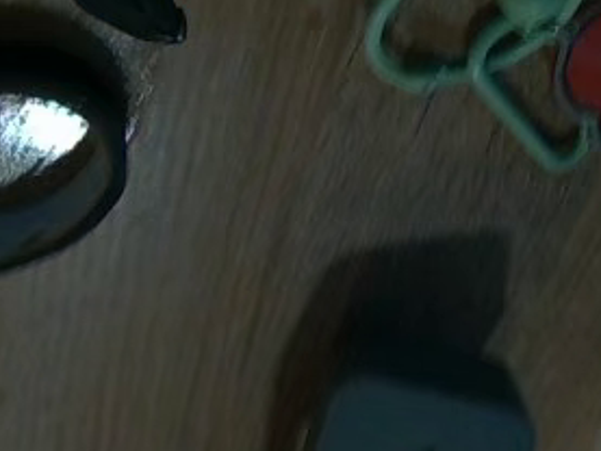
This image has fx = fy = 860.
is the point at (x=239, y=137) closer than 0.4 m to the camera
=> Yes.
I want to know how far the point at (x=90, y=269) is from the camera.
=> 0.201 m.
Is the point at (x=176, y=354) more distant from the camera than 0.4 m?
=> No.
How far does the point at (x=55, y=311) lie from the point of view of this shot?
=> 0.208 m.
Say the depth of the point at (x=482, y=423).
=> 0.205 m.
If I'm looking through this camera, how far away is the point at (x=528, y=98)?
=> 0.193 m.
